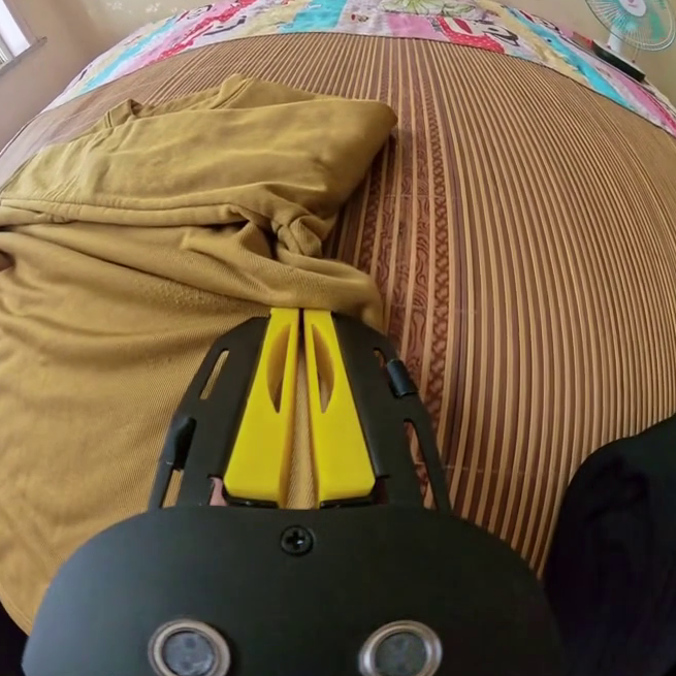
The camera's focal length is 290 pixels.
From the viewpoint, the spot at pixel (363,130) is farther than the spot at pixel (136,480) by approximately 60 millimetres.
From the viewpoint, the spot at pixel (371,116) is farther than the spot at pixel (495,373) by approximately 35 millimetres.
From the viewpoint, the spot at pixel (168,239) is farther than the spot at pixel (509,515) by approximately 32 millimetres.
The camera is separated from the spot at pixel (86,388) by 135 millimetres.
